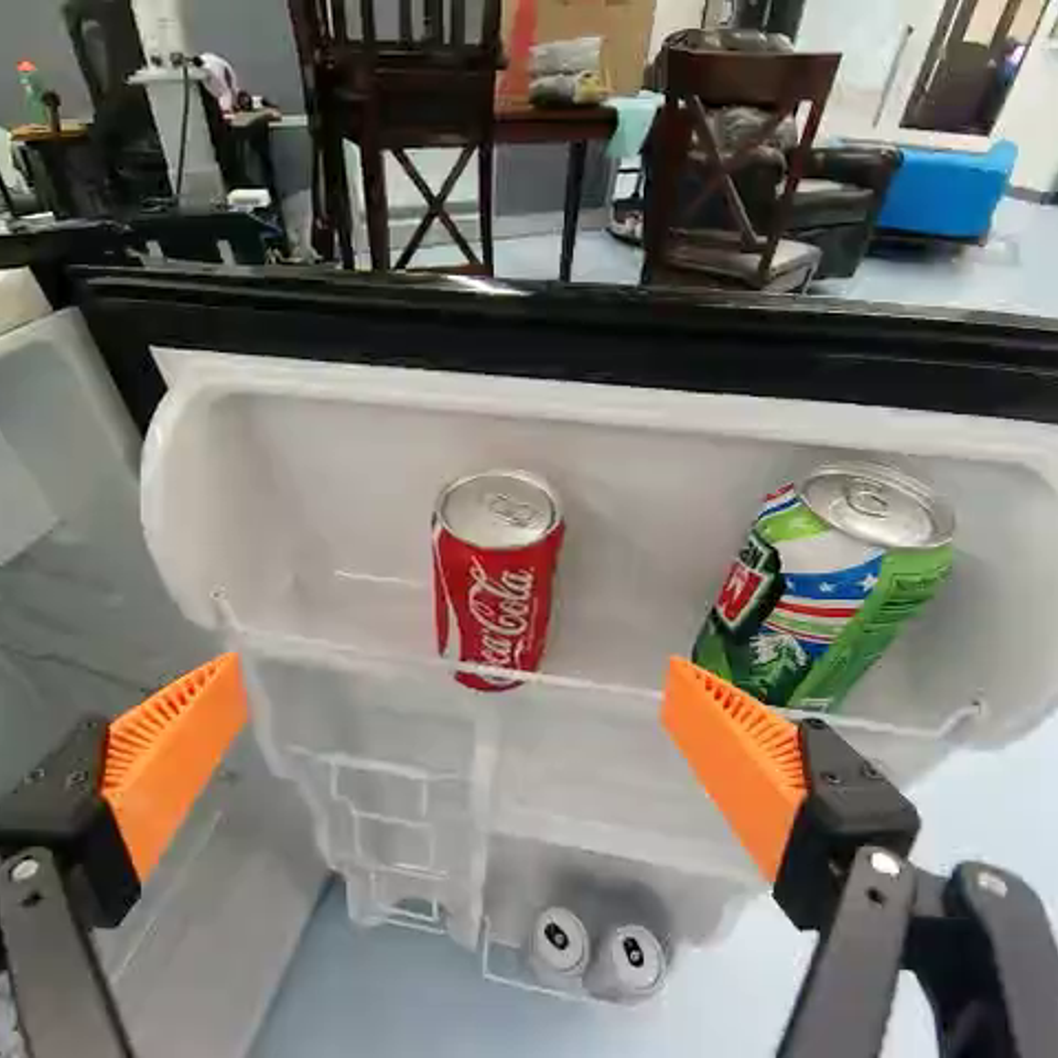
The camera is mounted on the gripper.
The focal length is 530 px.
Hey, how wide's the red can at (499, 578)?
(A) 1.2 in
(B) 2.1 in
(B) 2.1 in
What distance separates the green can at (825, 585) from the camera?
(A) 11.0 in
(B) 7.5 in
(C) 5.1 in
(B) 7.5 in
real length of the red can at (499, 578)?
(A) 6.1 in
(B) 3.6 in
(B) 3.6 in
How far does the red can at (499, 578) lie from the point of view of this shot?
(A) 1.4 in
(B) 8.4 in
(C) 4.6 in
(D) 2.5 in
(B) 8.4 in
